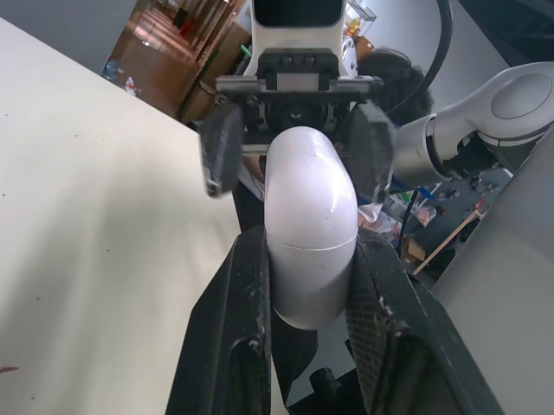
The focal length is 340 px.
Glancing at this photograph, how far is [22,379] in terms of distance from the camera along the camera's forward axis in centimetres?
15.8

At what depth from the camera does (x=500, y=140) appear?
0.26m

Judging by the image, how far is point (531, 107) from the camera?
240 mm

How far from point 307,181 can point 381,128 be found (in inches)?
2.21

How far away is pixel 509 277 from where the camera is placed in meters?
0.22

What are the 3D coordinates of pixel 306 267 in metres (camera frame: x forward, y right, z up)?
(0.072, 0.006, -0.013)

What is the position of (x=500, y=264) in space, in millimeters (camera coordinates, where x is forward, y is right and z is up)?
(231, 154, -39)

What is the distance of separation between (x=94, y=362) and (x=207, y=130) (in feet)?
0.48

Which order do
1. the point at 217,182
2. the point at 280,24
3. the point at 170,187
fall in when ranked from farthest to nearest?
the point at 170,187 → the point at 280,24 → the point at 217,182

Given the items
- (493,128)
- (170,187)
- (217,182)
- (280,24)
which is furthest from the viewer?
(170,187)

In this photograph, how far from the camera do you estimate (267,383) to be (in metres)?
0.06

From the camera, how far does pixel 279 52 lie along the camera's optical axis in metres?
0.17

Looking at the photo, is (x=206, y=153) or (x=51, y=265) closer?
(x=206, y=153)

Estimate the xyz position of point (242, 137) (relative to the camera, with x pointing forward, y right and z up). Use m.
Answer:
(0.165, -0.016, 0.034)

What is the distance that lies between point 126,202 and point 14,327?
153 mm

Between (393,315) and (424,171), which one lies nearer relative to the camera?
(393,315)

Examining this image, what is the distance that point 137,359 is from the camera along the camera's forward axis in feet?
0.66

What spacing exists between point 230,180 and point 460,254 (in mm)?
226

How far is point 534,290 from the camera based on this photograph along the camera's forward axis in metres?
0.21

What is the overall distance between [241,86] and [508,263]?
0.684ft

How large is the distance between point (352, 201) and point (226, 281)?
0.03 metres

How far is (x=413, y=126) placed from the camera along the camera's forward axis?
0.31 meters

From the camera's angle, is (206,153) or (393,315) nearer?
(393,315)
